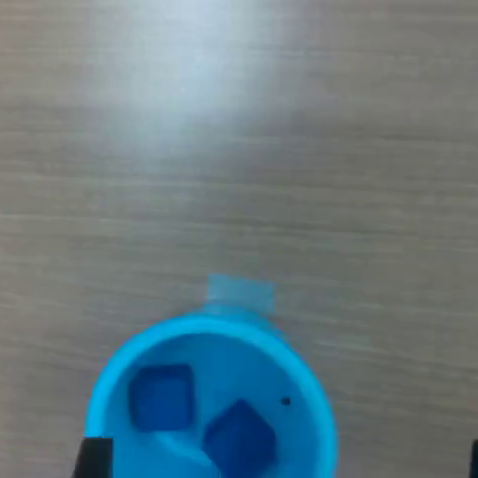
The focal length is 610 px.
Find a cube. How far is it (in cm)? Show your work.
Pixel: (161, 390)
Endpoints: (128, 398), (193, 398)
Apparent size = 193 - 128 = 65 px
Real size: about 3.2 cm
Distance = focal length * real size / apparent size = 610 * 3.2 / 65 = 30.0 cm
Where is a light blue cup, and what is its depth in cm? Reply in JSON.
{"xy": [239, 358], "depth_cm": 30.9}
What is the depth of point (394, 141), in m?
0.289
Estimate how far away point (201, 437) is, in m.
0.316
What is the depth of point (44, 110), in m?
0.315
